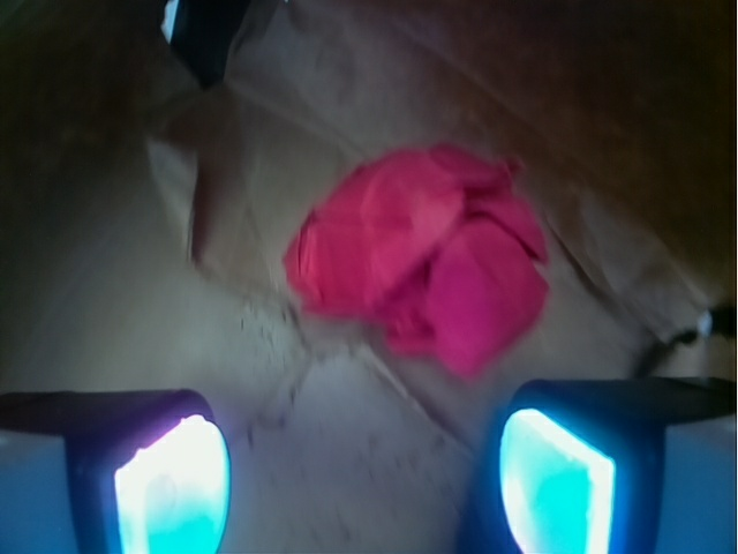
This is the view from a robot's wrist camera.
Question: What's the distance from my viewpoint to the red paper at pixel (420, 263) in millimeters?
Answer: 67 mm

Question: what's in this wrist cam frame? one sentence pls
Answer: A crumpled pinkish-red piece of what looks like paper or cloth lies on a creased, brownish paper-like surface, with two glowing cyan gripper fingers at the bottom corners.

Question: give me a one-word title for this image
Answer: Crumpled

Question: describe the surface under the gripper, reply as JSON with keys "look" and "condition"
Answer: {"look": "dull brown-grey, paper-like", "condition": "creased"}

